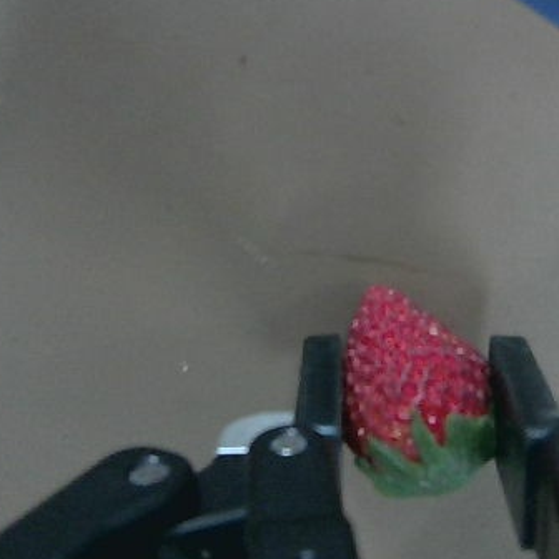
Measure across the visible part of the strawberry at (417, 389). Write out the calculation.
True size ≈ 3.6 cm
Opposite edges: (412, 301), (423, 494)
Apparent size = √((423 − 412)² + (494 − 301)²) = 193 px
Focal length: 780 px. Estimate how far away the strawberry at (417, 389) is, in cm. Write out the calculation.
Distance = focal length × true size ÷ apparent size = 780 × 3.6 ÷ 193 = 14.5 cm
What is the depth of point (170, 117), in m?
0.146
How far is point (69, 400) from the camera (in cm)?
16.8
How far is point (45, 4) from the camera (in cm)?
14.0
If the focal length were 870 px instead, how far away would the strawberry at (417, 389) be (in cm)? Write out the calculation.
Distance = focal length × true size ÷ apparent size = 870 × 3.6 ÷ 193 = 16.2 cm
